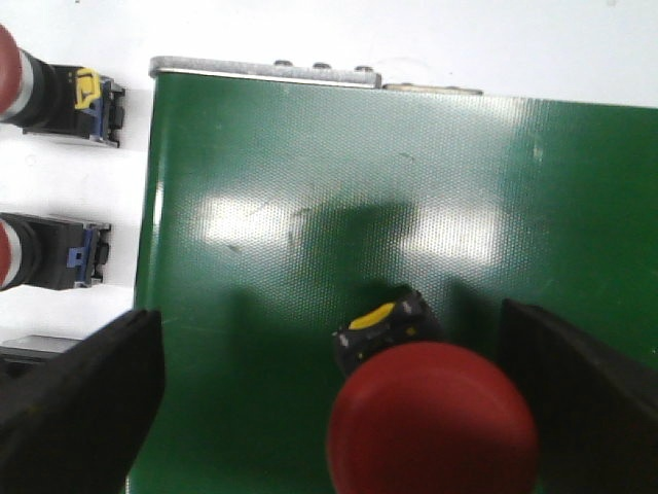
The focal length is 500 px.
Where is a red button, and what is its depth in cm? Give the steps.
Position in the image: (430, 421)
Edges: (331, 418), (532, 418)
Apparent size = 532 − 331 = 201 px
True size ≈ 3.5 cm
Depth = focal length × true size ÷ apparent size = 500 × 3.5 ÷ 201 = 8.7 cm
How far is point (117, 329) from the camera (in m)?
0.094
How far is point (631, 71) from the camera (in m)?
0.227
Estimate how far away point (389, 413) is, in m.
0.088
